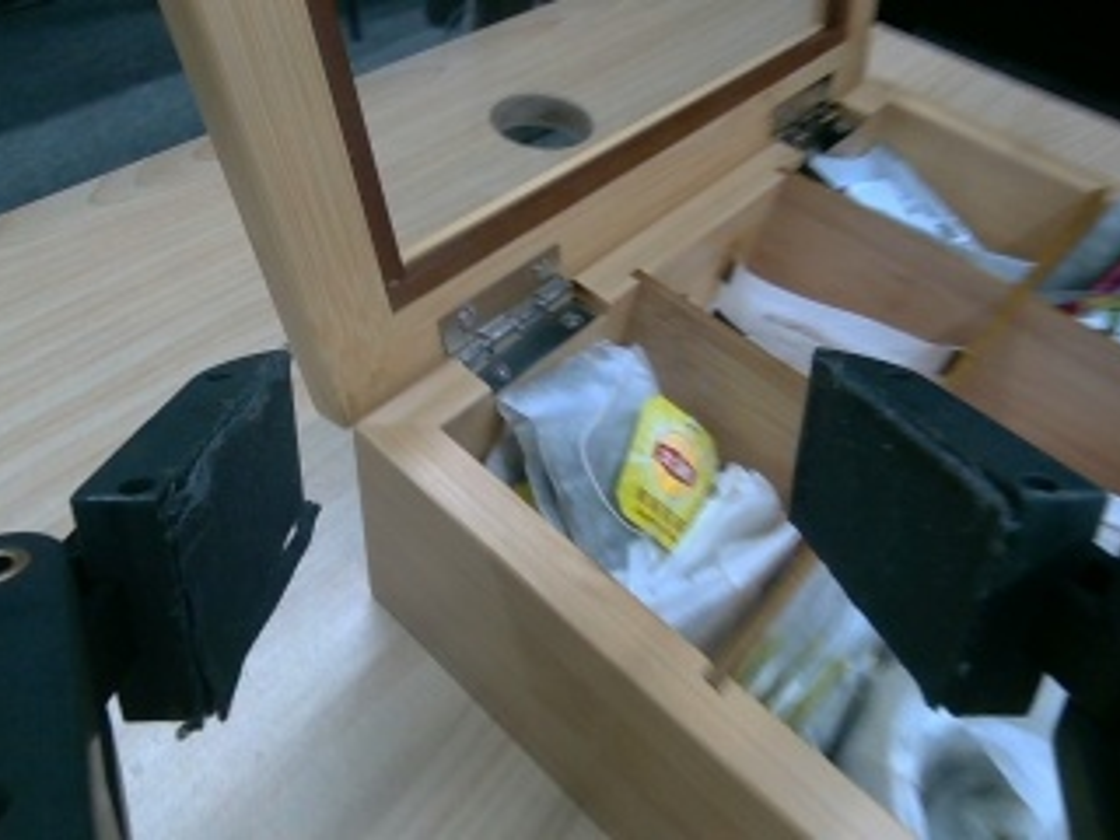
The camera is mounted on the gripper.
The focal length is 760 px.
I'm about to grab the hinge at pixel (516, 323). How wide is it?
about 1.9 centimetres
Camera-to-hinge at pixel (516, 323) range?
about 17.2 centimetres
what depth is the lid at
about 34.6 centimetres
